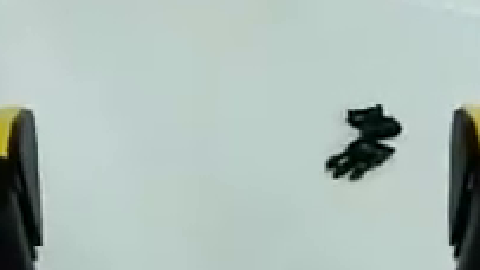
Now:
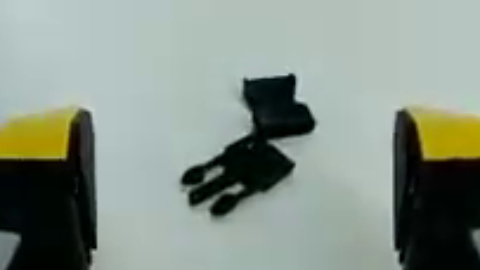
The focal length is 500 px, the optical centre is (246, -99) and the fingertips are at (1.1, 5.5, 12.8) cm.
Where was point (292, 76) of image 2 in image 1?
[379, 105]
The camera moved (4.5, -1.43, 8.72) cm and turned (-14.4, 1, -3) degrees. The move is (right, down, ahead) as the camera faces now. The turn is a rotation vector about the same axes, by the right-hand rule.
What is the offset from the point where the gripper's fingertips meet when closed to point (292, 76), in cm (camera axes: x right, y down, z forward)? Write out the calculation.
Match in image 1: (379, 105)
Lens distortion: too large to triangulate
Estimated depth ≈ 17.1 cm
Right of the camera ≈ 1.6 cm
Down from the camera ≈ 6.3 cm
Offset = (right, down, depth) - fingertips = (1.6, 6.3, 17.1) - (1.1, 5.5, 12.8) = (0.5, 0.8, 4.3) cm
Is that point where the fingertips would close? no
